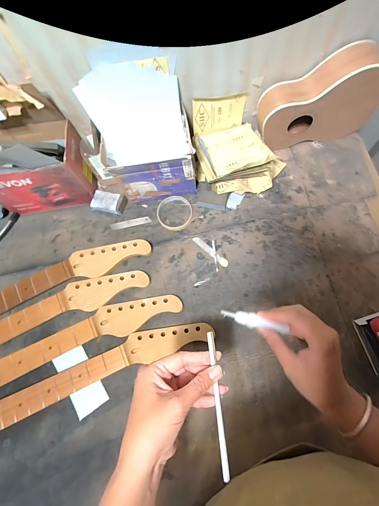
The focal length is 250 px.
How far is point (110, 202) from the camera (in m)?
0.600
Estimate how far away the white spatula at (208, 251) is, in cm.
59.1
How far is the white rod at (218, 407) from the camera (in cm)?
30.3
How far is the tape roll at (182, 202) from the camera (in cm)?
61.4
